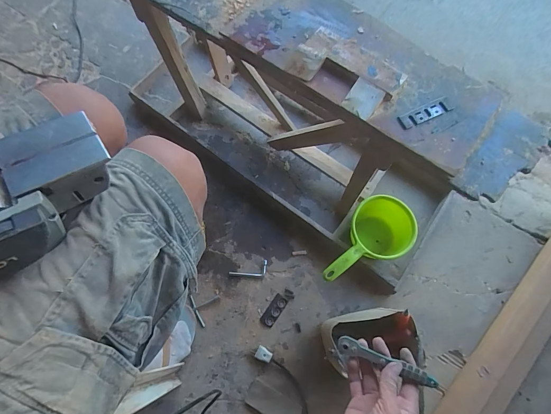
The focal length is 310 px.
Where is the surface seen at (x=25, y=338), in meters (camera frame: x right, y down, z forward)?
(-0.240, 0.126, 0.295)

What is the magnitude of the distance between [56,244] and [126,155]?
0.13m

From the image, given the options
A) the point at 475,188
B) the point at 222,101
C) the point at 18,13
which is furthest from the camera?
the point at 18,13

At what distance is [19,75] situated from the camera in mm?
1027

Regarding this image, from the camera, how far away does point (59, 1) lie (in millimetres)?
1124

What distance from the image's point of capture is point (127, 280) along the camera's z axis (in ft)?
1.10

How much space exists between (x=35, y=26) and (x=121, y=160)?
3.733 ft

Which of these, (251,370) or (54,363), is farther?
(251,370)

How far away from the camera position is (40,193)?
0.947 ft

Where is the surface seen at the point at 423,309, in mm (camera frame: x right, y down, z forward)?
(370, 256, 768)

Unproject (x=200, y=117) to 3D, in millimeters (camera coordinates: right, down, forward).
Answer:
(-232, -274, 948)

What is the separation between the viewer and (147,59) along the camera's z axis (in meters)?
1.04

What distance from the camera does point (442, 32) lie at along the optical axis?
4.317 ft

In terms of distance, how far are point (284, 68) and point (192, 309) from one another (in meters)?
0.60

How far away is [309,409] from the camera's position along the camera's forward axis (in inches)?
27.71

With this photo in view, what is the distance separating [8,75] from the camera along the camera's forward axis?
1028mm

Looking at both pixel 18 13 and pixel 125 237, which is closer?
pixel 125 237

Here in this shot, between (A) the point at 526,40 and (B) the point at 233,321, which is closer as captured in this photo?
(B) the point at 233,321

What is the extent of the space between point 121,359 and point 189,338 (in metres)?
0.41

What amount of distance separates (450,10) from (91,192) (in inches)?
65.24

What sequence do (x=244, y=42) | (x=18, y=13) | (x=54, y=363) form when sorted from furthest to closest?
(x=18, y=13), (x=244, y=42), (x=54, y=363)

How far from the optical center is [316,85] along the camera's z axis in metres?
0.47

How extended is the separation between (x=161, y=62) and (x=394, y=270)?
948 mm
